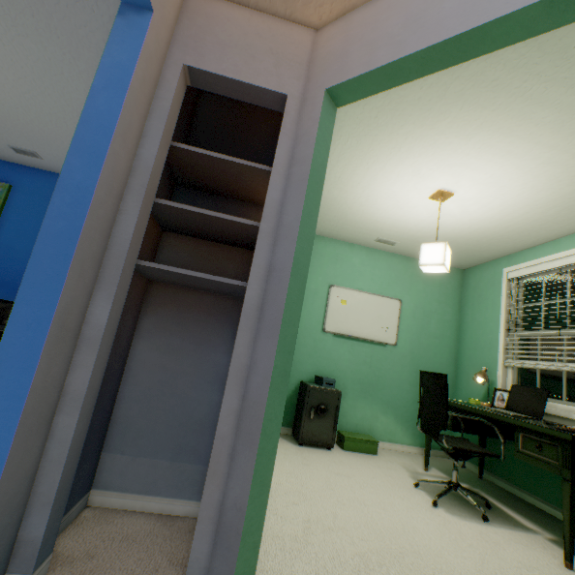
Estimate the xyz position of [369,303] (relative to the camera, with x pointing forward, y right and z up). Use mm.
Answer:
(4041, 1076, -214)

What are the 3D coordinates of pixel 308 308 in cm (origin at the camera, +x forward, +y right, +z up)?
(392, 27, -27)

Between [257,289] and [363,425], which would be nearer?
[257,289]

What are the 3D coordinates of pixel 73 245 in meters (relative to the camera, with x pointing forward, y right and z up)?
(1.02, -0.70, 0.14)

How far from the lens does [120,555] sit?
1.27m

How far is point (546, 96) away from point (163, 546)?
2.93 metres

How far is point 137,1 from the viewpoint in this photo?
1.19 metres

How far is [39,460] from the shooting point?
1056 mm

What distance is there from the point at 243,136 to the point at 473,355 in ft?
12.0

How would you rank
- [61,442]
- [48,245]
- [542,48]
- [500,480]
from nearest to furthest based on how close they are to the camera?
[48,245] → [61,442] → [542,48] → [500,480]

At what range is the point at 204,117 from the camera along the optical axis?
2040 millimetres

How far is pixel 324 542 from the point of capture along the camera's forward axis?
1600mm

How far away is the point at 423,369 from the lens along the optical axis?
13.2 feet

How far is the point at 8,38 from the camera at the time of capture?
1.97 m

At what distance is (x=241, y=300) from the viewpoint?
6.12 ft

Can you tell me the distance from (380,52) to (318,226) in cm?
259

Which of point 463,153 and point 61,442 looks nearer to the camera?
point 61,442

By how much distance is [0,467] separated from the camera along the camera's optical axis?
2.91 feet

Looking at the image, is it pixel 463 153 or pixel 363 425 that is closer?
pixel 463 153

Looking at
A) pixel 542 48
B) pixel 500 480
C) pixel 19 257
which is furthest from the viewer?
pixel 19 257

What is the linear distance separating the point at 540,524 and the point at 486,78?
313 cm

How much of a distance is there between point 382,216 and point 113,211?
8.88ft

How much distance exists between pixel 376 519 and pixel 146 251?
2.15 meters
